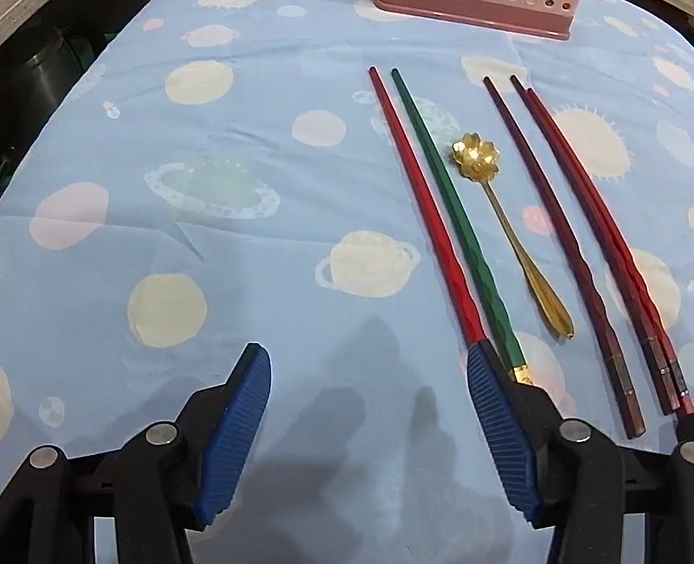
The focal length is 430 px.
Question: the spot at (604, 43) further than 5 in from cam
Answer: Yes

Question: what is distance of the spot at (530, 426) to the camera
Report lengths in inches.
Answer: 3.1 in

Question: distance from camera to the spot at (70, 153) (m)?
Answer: 0.207 m

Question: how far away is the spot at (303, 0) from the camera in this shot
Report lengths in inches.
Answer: 12.0 in

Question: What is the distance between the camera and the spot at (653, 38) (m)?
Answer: 0.362 m

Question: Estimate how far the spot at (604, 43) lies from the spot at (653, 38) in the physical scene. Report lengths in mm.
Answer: 143 mm

